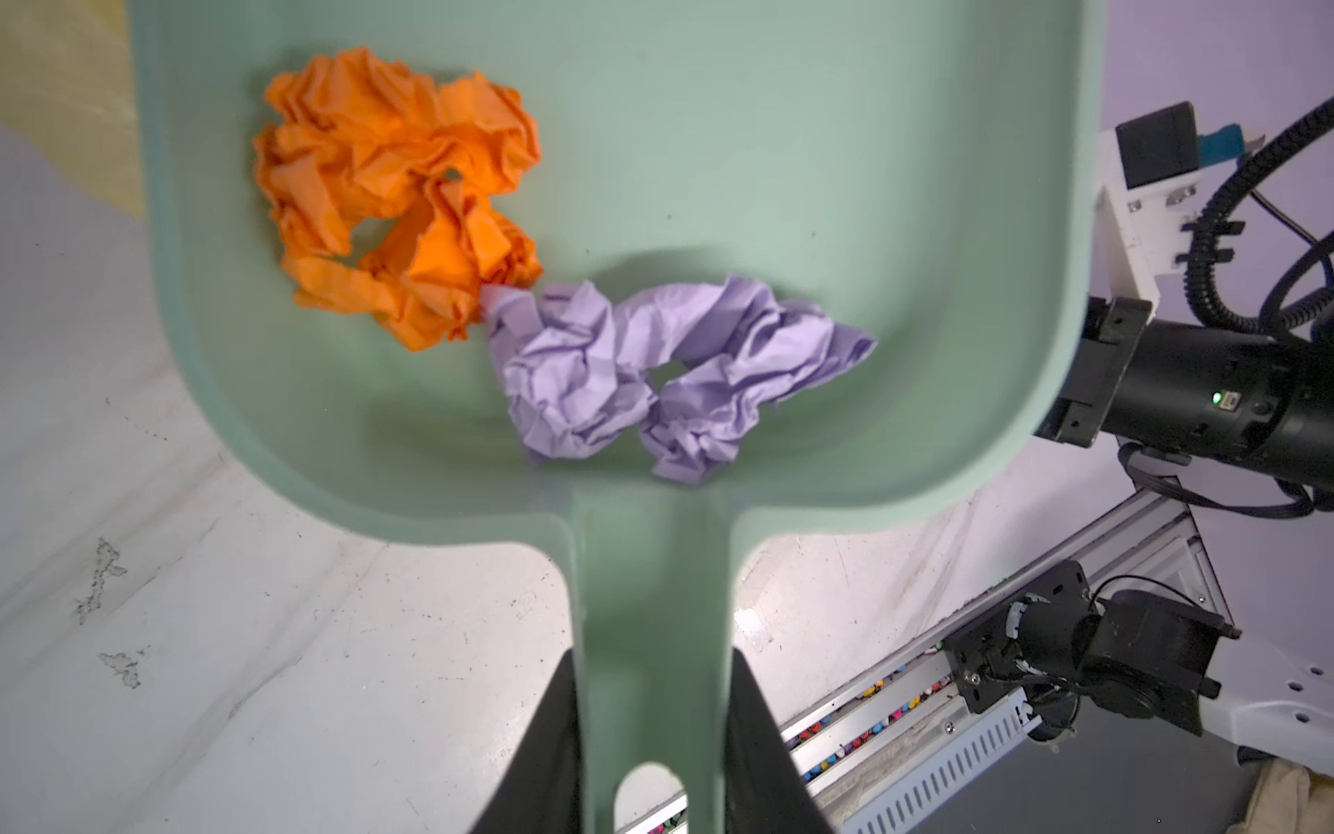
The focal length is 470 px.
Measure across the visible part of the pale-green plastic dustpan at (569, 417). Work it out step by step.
Physical size ≈ 12.4 cm
Endpoints: (208, 417), (1039, 417)
Apparent size = 1039 - 208 = 831 px
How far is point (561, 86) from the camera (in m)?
0.088
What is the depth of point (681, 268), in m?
0.095
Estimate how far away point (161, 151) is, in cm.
6.6
